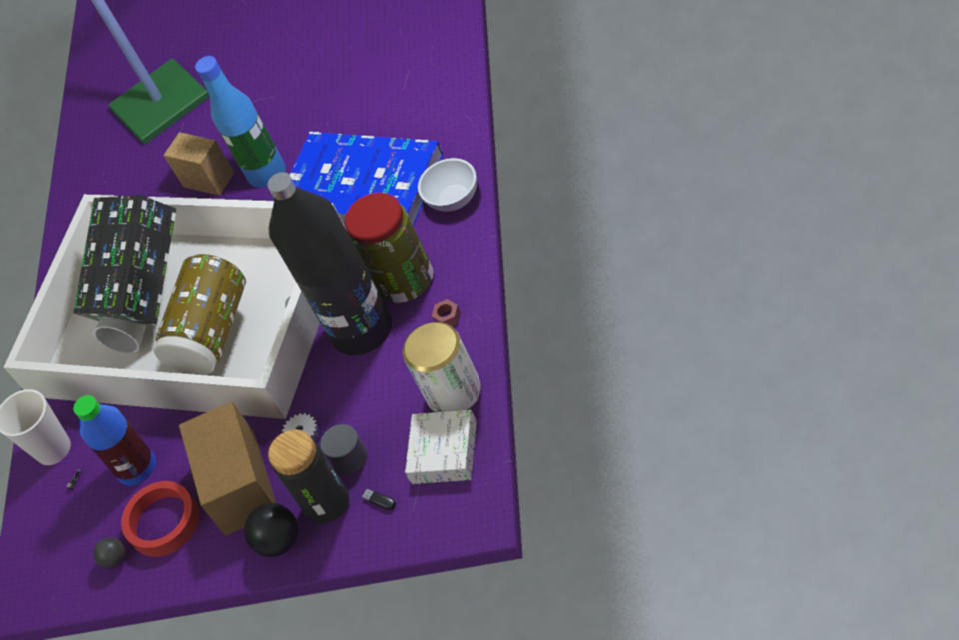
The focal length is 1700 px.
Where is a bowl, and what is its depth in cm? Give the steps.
Location: (448, 184)
Edge pixels: (418, 185), (476, 185)
Apparent size = 476 − 418 = 58 px
Real size ≈ 8.1 cm
Depth = focal length × real size ÷ apparent size = 1700 × 8.1 ÷ 58 = 237.4 cm
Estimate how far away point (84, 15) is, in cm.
283.1
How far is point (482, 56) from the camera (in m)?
2.52
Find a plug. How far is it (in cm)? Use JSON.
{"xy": [379, 499], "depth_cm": 210.8}
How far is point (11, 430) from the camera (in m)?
2.26
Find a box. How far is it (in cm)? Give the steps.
Location: (199, 163)
Edge pixels: (163, 155), (234, 172)
Apparent size = √((234 − 163)² + (172 − 155)²) = 73 px
Real size ≈ 10.7 cm
Depth = focal length × real size ÷ apparent size = 1700 × 10.7 ÷ 73 = 249.2 cm
